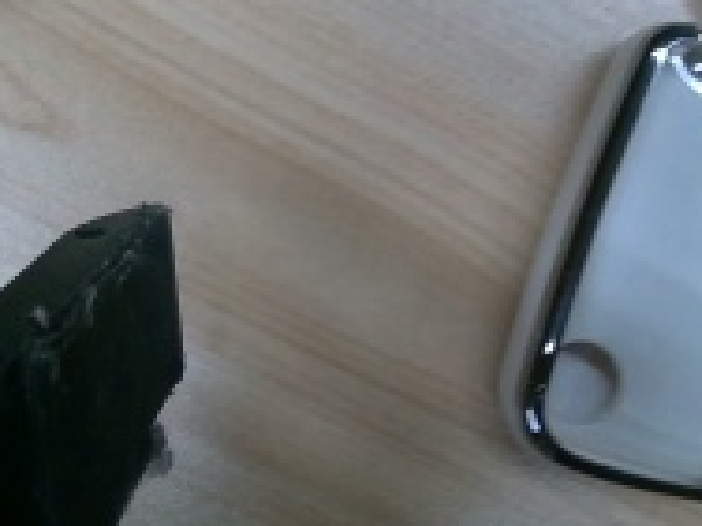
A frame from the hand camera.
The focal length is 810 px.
Q: Please tell me the depth of pixel column 543, row 423 as seen from the camera.
[1] 0.12 metres [2] 0.22 metres
A: 1
Q: If I'm looking through this camera, how far away is pixel column 662, row 98?
[1] 0.08 metres [2] 0.11 metres
A: 2
Q: Pixel column 356, row 442 is how far from the camera?
[1] 0.27 metres [2] 0.13 metres [3] 0.57 metres
A: 2
